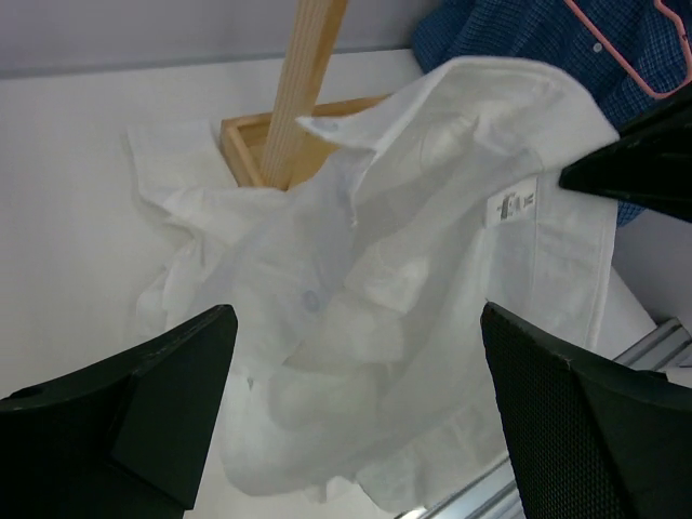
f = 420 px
Please say distance from gripper finger tip until the small label at (513, 204). Tell me briefly.
=> Approximately 3.8 inches.
